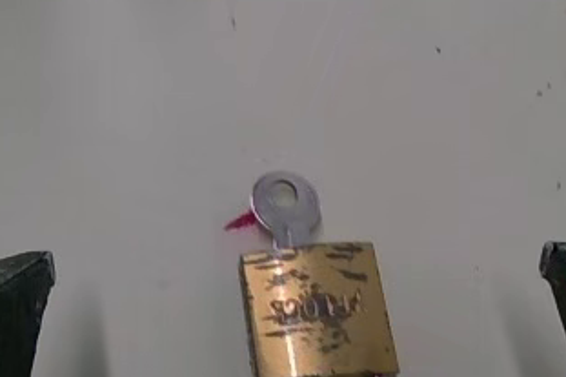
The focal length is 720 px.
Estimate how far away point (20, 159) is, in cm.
13.7
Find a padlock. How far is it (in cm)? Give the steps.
Location: (315, 305)
Edges: (249, 347), (388, 320)
Span in pixels = sqrt((388 - 249)^2 + (347 - 320)^2) = 142 px
True span ≈ 2.4 cm
Depth = focal length * true span / span in pixels = 720 * 2.4 / 142 = 12.2 cm
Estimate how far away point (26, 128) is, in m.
0.140
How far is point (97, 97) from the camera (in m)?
0.144
